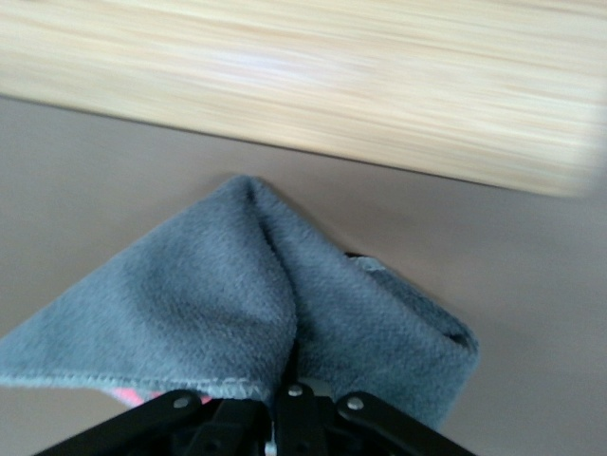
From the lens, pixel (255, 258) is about 13.2 centimetres away.
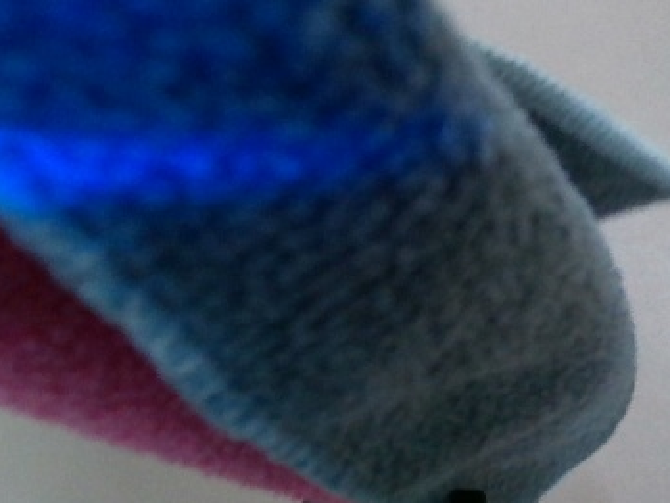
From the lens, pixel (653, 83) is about 44.6 centimetres away.
